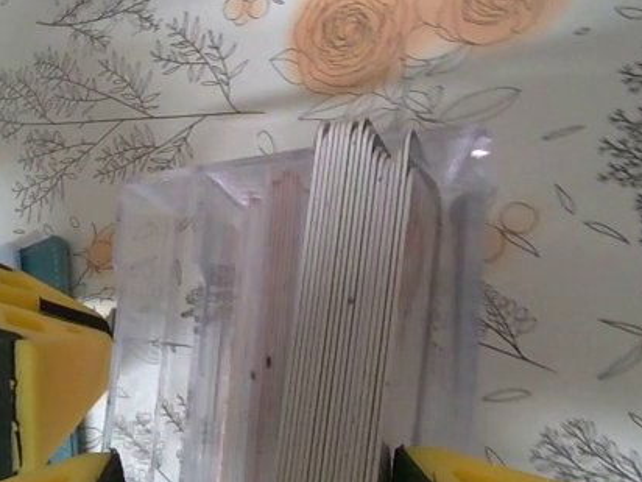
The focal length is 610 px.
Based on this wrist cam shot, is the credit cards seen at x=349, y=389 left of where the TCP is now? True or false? False.
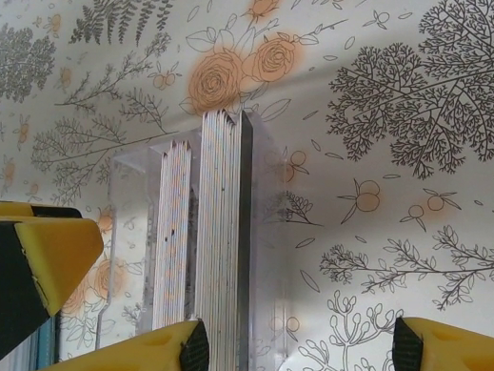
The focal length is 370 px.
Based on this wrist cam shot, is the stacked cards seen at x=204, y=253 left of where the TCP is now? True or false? True.
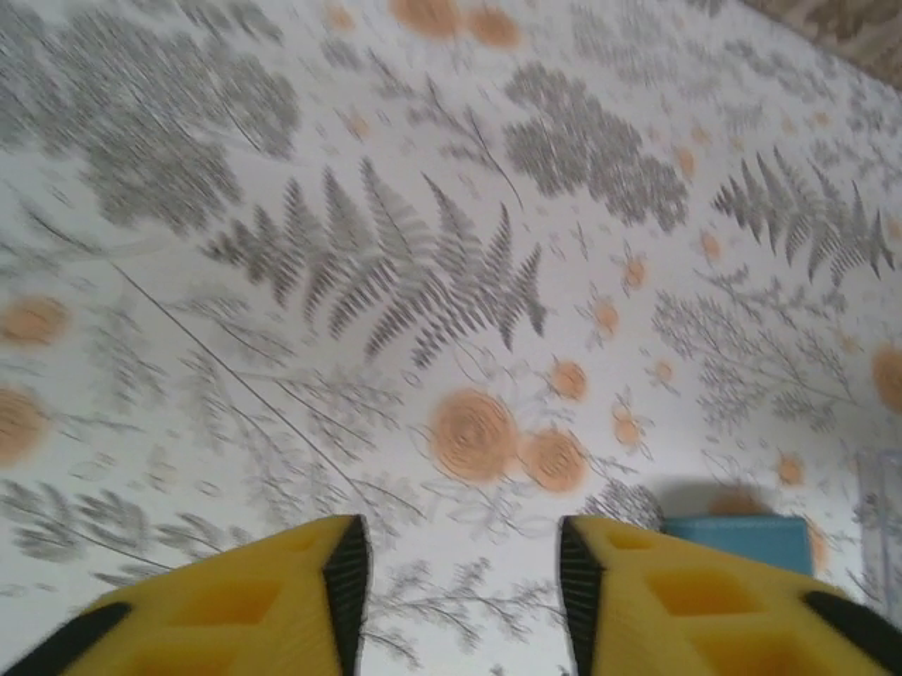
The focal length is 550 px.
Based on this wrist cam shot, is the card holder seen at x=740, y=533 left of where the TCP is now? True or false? False.
